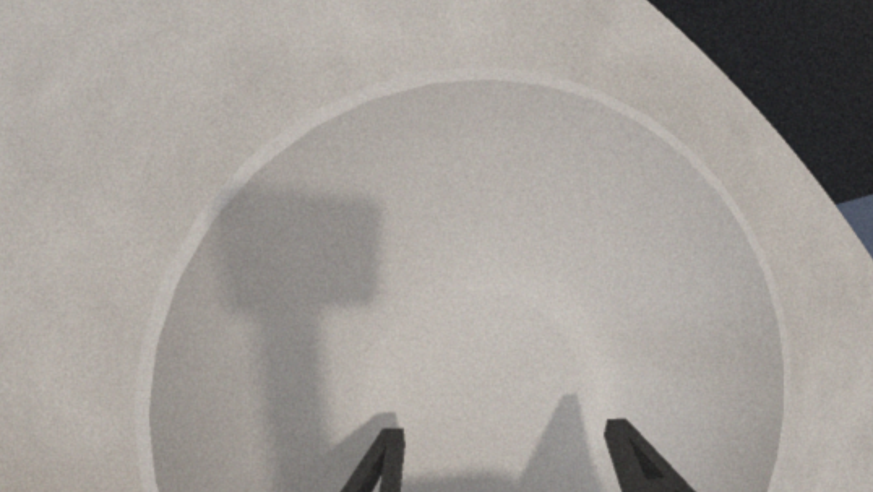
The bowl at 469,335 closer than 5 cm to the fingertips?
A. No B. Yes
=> B
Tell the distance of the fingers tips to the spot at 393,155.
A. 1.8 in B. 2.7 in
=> B
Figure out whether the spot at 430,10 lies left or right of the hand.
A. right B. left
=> B
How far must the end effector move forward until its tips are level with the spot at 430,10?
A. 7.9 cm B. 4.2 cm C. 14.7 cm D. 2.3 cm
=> A
